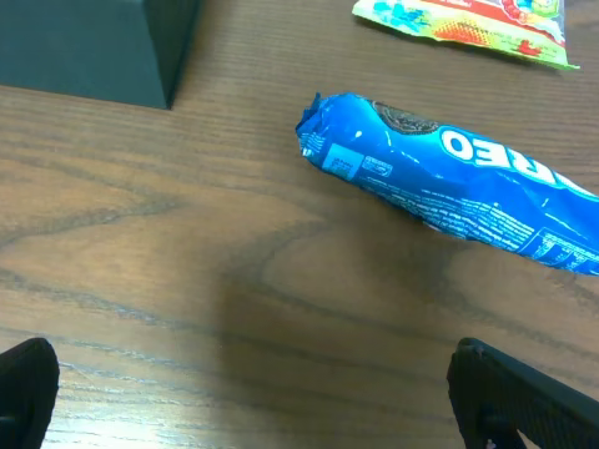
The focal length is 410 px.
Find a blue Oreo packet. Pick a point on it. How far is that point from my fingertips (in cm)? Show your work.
Where the fingertips would meet: at (250, 371), depth ≈ 9.5 cm
Blue Oreo packet: at (477, 188), depth ≈ 19.1 cm
Ahead = object depth − fingertip depth = 19.1 − 9.5 = 9.6 cm
Right of the fingertips ≈ 10.8 cm
Down from the fingertips ≈ -5.1 cm
Total distance = √(ahead² + right² + down²) = √(9.6² + 10.8² + (-5.1)²) = 15.3 cm
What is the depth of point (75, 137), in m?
0.234
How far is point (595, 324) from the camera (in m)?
0.207
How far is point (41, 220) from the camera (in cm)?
21.5
